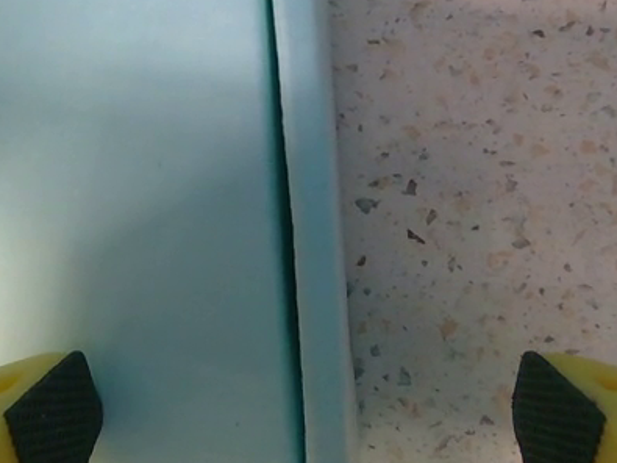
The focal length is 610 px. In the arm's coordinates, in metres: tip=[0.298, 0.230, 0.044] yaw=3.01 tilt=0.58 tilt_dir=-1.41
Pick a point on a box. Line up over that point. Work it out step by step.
Box: at (64, 132)
Going straight down, the gripper lands at: (304, 384)
Error right in the picture ~ -0.040 m
Error up in the picture ~ 0.040 m
Picture right, in the arm's axes = (cos(yaw), sin(yaw)) = (cos(3.01), sin(3.01)) = (-0.991, 0.131)
Picture up, in the arm's axes = (-sin(yaw), cos(yaw)) = (-0.131, -0.991)
Move = error right * picture right + error up * picture up = -0.040 * (-0.991, 0.131) + 0.040 * (-0.131, -0.991) = (0.034, -0.045) m
Goal = tip + move = (0.298, 0.230) + (0.034, -0.045) = (0.332, 0.185) m
Distance to move = sqrt(0.034**2 + (-0.045)**2) = 0.056 m
Lined up before moving (within 0.02 m)? 0.056 >= 0.02, so no
